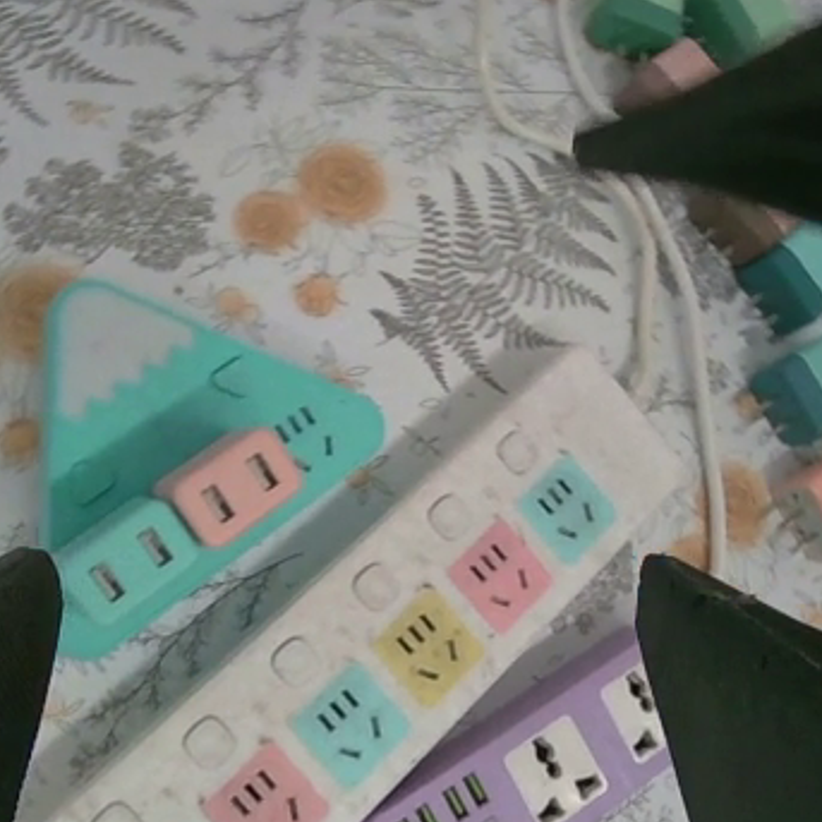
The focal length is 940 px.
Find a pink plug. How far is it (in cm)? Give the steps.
Location: (231, 485)
Edges: (185, 520), (287, 448)
Span in pixels = √((287 - 185)² + (520 - 448)²) = 125 px
True span ≈ 4.1 cm
Distance = focal length · true span / span in pixels = 940 · 4.1 / 125 = 30.8 cm
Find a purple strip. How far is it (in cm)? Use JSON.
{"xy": [561, 799], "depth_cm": 36.1}
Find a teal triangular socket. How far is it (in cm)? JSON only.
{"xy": [116, 367], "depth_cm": 33.5}
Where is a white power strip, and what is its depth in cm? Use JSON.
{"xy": [370, 703], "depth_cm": 35.0}
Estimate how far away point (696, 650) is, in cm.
12.1
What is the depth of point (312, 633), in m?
0.350
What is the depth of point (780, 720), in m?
0.098
